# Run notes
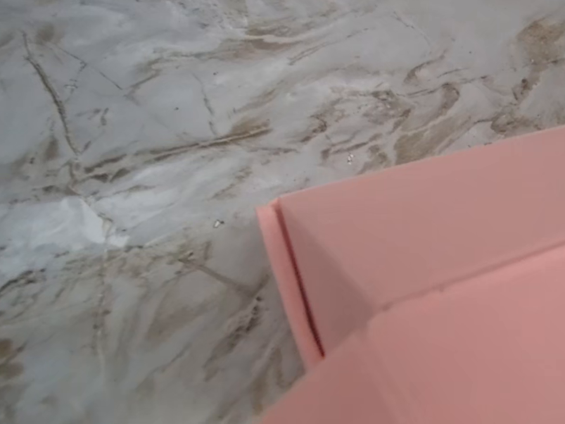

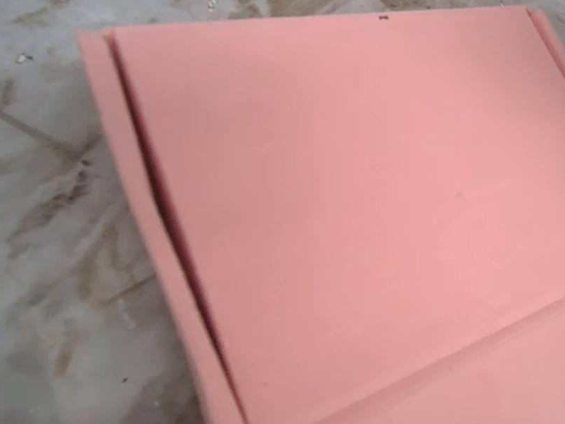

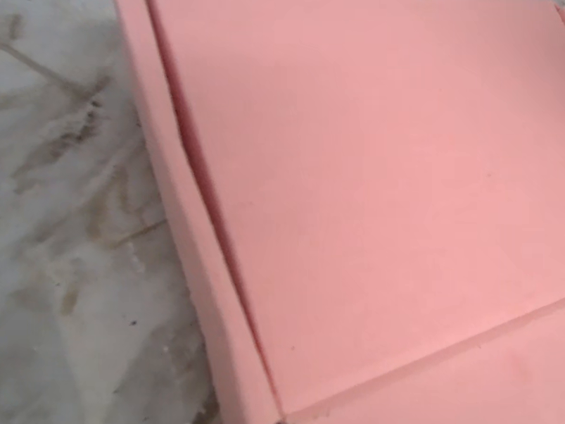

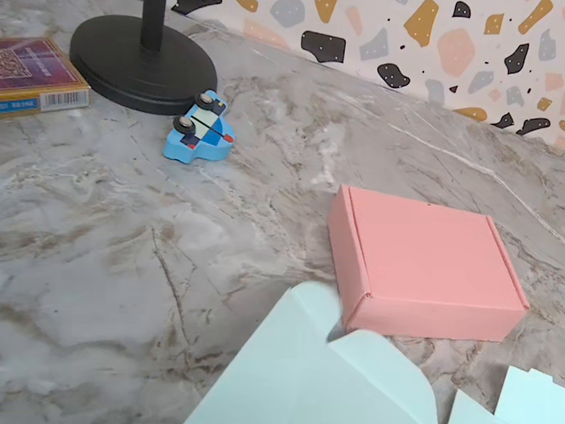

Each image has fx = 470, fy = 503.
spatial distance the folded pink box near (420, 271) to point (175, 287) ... 17.1 cm.
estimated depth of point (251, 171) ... 43.2 cm.
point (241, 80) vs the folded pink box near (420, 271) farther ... Point (241, 80).
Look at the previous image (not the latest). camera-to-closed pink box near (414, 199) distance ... 12.0 cm.
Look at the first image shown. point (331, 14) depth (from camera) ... 28.7 cm.
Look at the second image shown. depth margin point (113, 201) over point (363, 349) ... 5.4 cm.
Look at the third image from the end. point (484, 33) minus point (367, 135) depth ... 2.8 cm.
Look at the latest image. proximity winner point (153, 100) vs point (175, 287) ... Point (175, 287).
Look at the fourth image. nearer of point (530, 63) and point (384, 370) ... Point (384, 370).
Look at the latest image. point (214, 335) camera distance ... 31.6 cm.
